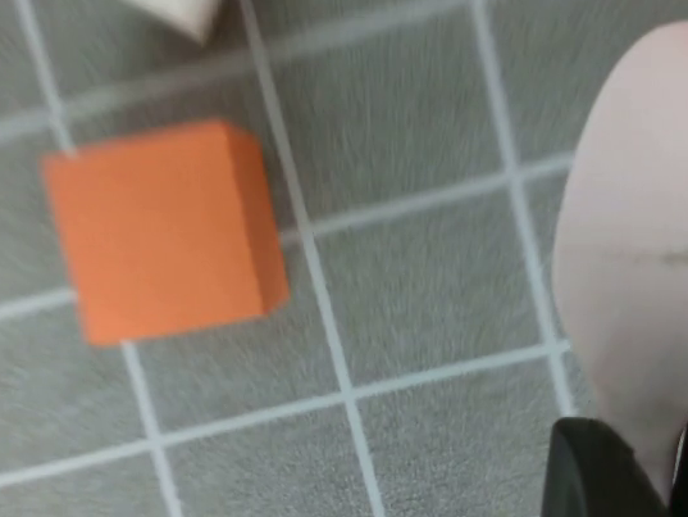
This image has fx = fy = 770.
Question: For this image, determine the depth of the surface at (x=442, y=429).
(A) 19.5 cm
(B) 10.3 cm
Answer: A

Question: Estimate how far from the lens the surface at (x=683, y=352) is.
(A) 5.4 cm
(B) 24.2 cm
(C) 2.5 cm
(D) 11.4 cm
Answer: D

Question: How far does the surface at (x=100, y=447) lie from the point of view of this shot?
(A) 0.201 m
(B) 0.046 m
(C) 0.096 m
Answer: A

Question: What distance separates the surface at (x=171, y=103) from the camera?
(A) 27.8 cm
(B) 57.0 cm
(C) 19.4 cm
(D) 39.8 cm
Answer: C

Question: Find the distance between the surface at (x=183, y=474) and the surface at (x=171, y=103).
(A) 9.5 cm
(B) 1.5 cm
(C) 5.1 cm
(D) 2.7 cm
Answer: A

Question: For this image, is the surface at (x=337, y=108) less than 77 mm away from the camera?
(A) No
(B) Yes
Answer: A

